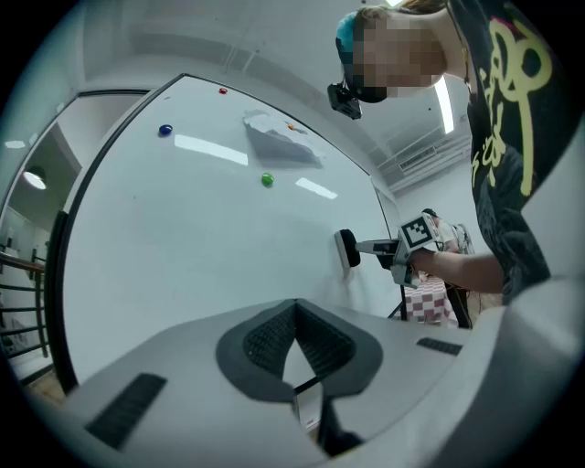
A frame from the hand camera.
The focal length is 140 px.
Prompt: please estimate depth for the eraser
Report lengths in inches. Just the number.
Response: 14.8

